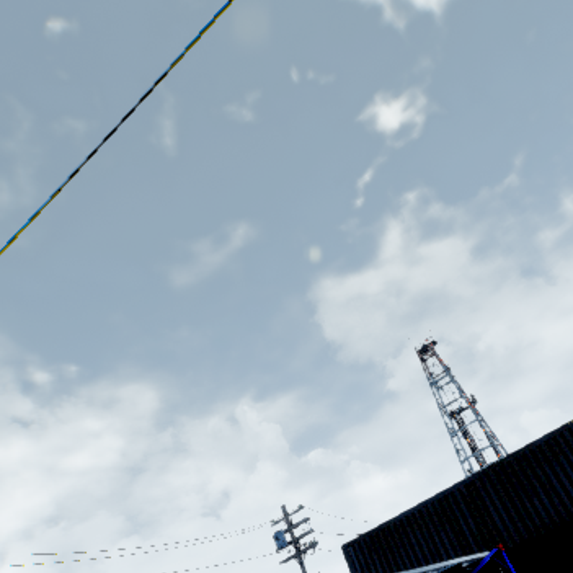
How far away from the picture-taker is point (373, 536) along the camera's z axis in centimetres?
1924

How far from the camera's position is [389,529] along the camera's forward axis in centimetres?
1895

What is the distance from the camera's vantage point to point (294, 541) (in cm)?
2467

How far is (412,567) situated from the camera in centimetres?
1788

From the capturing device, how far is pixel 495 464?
17.4m

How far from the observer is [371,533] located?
1931 cm
